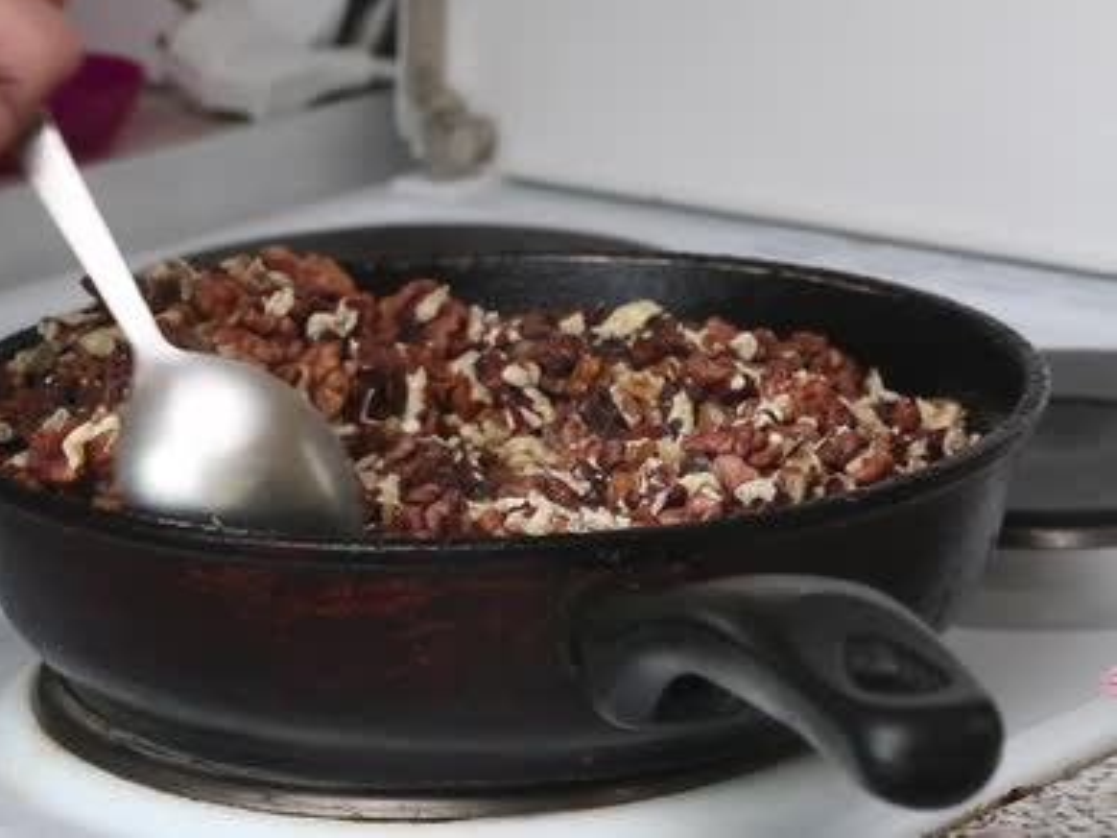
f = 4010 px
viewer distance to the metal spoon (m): 0.907
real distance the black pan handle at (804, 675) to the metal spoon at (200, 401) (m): 0.202
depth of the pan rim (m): 0.802
